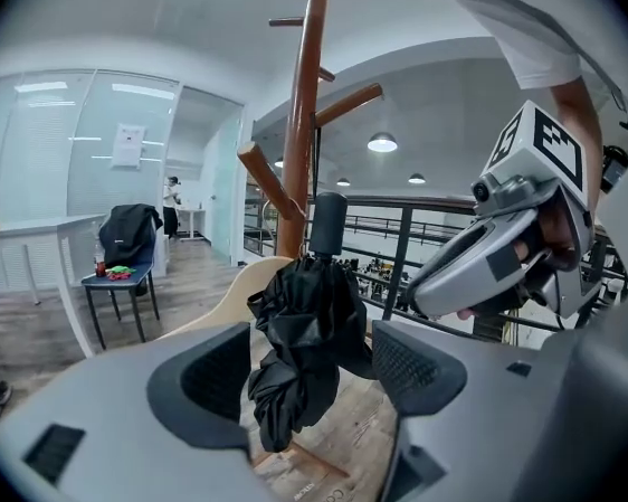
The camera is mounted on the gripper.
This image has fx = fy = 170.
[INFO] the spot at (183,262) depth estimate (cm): 222
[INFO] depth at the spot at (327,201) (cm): 17
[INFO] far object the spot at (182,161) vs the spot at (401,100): spot at (182,161)
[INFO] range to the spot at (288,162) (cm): 19
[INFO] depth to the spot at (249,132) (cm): 204
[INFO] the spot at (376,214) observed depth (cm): 637
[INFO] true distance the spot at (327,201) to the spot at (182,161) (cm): 504
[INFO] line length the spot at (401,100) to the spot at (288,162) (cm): 403
